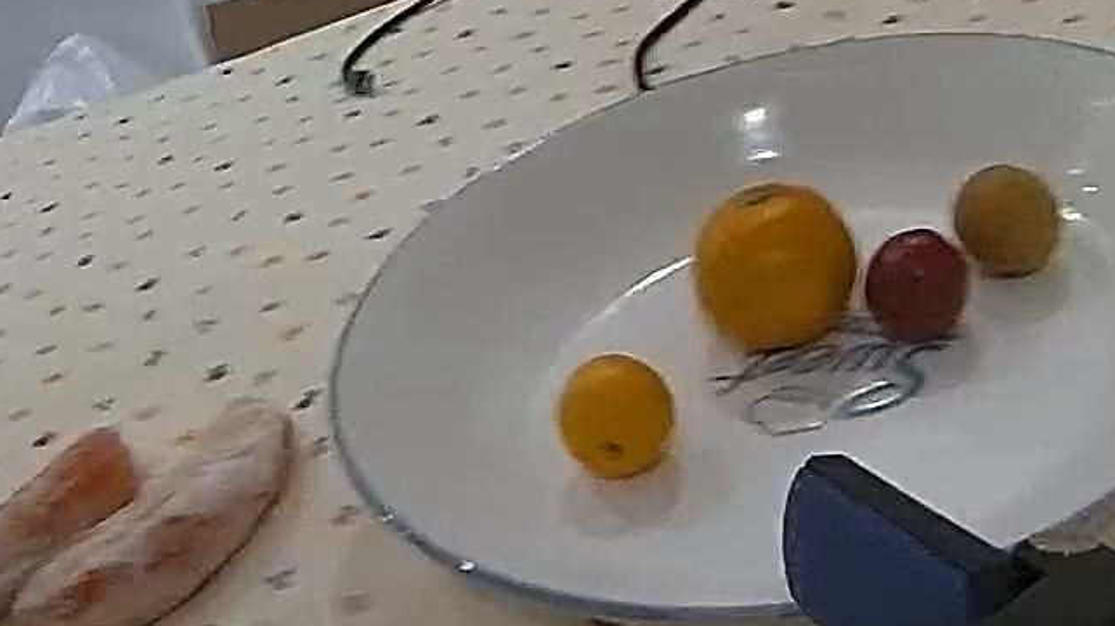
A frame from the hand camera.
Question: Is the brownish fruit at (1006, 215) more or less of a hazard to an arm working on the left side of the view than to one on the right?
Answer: less

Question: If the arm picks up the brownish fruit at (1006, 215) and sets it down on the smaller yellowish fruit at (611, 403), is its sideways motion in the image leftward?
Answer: yes

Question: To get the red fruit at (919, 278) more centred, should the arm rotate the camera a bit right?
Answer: yes

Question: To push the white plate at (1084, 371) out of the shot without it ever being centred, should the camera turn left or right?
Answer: left

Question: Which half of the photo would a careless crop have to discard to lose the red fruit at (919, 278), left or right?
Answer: right

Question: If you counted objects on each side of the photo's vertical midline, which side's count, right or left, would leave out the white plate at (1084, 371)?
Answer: left

